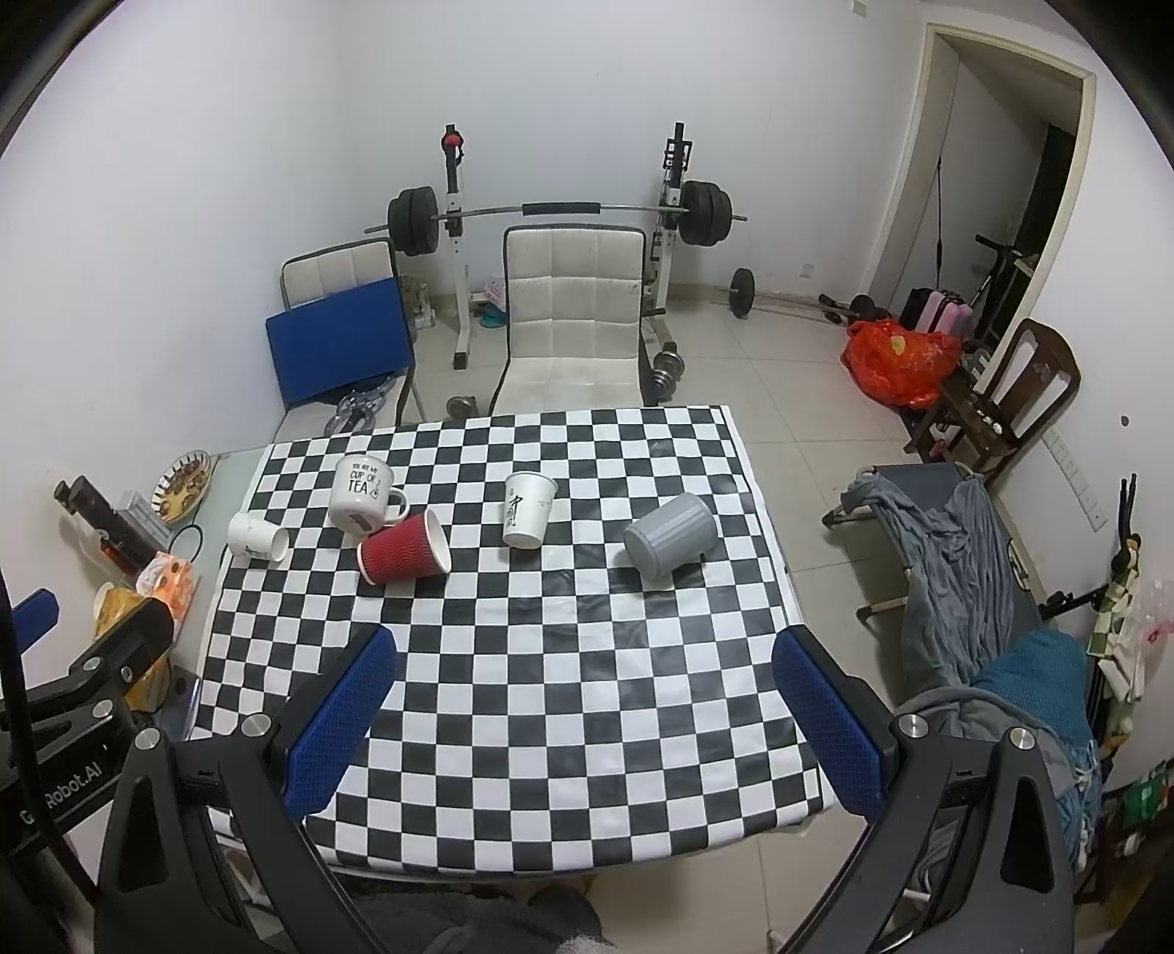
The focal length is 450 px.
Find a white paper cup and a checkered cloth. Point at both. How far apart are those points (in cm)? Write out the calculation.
White paper cup: pixel (527, 492), depth ≈ 61.2 cm
Checkered cloth: pixel (577, 713), depth ≈ 50.0 cm
Difference in the image plane ≈ 27.4 cm
Depth difference = 61.2 − 50.0 = 11.2 cm
Straight-line distance = √(difference in the image plane² + depth difference²) = √(27.4² + 11.2²) = 29.6 cm
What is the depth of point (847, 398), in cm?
204.8
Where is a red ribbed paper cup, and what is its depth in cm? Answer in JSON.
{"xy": [413, 548], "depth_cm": 54.0}
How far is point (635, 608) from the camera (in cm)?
58.4
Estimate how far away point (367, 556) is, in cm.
54.5
